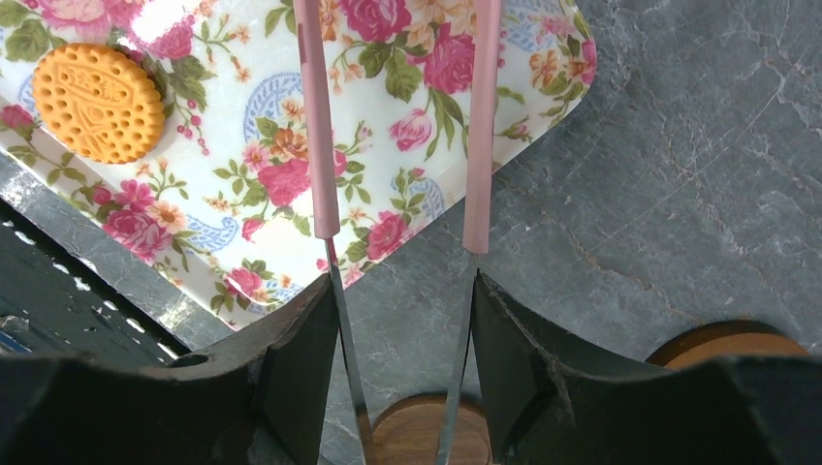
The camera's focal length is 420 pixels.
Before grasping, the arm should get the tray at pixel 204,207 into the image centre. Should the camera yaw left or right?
left
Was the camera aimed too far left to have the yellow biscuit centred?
no
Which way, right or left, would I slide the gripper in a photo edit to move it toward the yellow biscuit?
left
